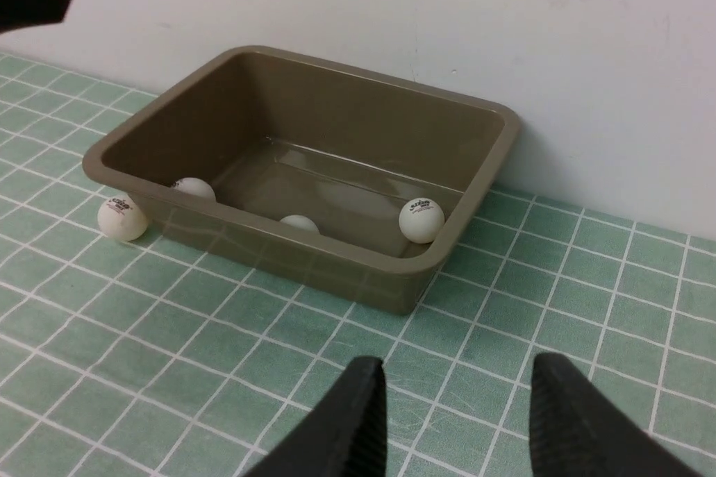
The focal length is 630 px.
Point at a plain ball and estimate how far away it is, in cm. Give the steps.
Location: (421, 219)
Opposite edges: (408, 239), (433, 200)
Span in the image = √((433 - 408)² + (239 - 200)²) = 46 px
Real span ≈ 4.1 cm
Depth = focal length · real span / span in the image = 630 · 4.1 / 46 = 56.2 cm
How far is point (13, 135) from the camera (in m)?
0.662
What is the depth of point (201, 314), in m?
0.497
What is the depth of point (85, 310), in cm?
49.6
